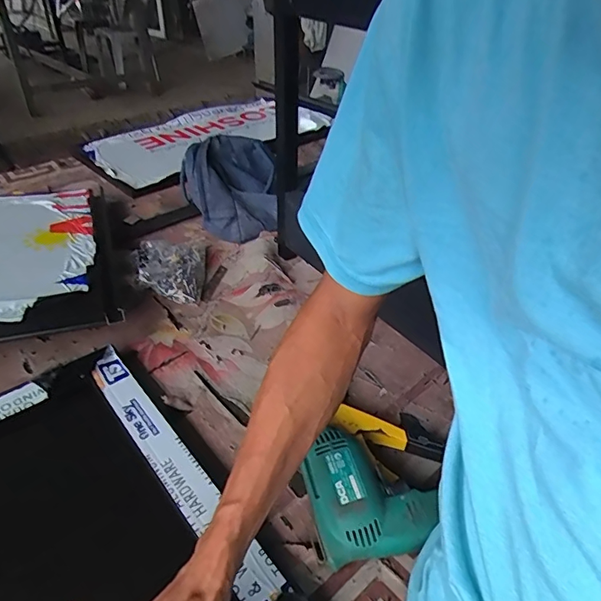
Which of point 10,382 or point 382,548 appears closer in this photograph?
point 382,548

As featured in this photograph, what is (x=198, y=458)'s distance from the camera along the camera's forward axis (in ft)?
1.71

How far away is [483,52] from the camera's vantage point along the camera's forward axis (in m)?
0.20

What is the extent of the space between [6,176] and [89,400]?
737 millimetres

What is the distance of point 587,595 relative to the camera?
0.21 meters

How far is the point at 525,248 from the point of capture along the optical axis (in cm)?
19.6

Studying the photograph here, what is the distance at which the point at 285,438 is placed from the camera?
379 millimetres

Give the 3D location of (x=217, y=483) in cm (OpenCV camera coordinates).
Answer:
(-8.6, 19.0, 48.5)

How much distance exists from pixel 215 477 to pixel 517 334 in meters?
0.36

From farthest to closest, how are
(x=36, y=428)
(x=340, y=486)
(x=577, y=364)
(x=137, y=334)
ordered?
1. (x=137, y=334)
2. (x=36, y=428)
3. (x=340, y=486)
4. (x=577, y=364)

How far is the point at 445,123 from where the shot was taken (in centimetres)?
23.1

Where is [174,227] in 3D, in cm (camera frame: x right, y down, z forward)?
(-24.6, -14.3, 91.5)

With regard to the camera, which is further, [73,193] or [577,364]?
[73,193]

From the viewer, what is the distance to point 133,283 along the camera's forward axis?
0.73 meters

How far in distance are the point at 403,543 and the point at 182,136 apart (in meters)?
1.14

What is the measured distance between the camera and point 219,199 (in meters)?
0.86

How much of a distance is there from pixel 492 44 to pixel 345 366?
0.890 ft

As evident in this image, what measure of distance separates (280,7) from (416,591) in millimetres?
645

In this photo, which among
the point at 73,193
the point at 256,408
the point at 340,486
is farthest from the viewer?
the point at 73,193

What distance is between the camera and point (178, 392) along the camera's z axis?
1.949 ft

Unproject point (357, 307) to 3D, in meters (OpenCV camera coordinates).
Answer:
(0.048, 0.006, 0.397)

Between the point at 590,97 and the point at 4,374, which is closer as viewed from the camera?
the point at 590,97

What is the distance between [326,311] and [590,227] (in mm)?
246
